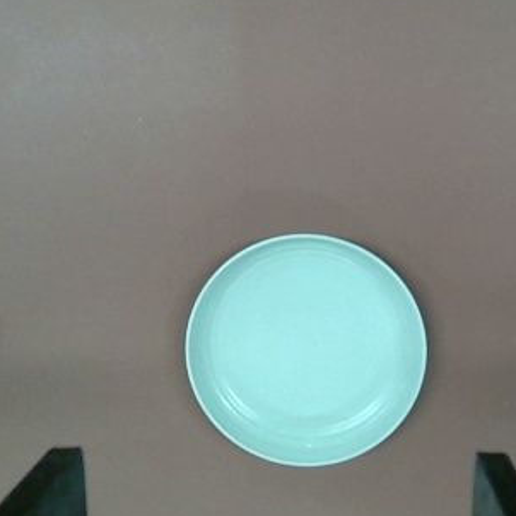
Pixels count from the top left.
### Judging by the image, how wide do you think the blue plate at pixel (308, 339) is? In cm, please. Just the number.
19.9

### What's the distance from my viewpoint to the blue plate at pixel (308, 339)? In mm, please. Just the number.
562

